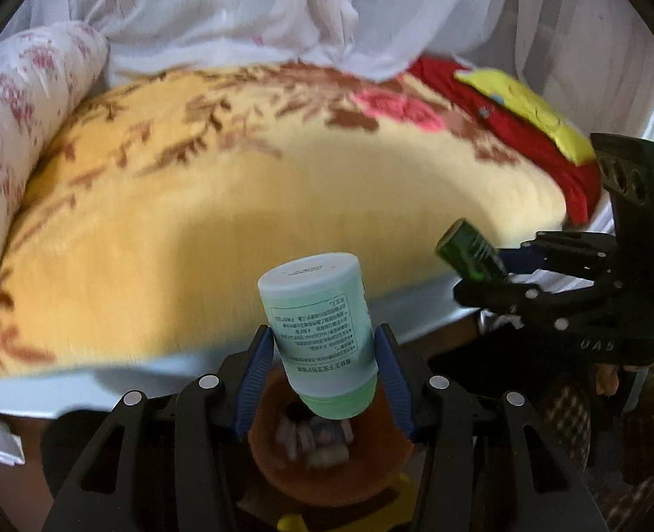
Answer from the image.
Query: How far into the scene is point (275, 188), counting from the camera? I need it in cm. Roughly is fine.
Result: 21 cm
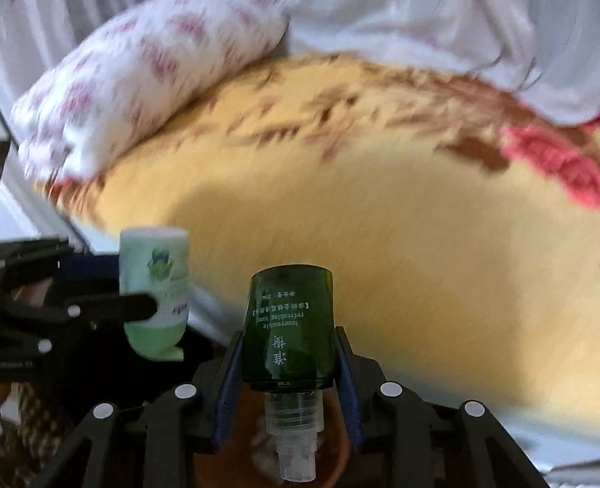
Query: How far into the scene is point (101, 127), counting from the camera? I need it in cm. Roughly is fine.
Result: 31 cm
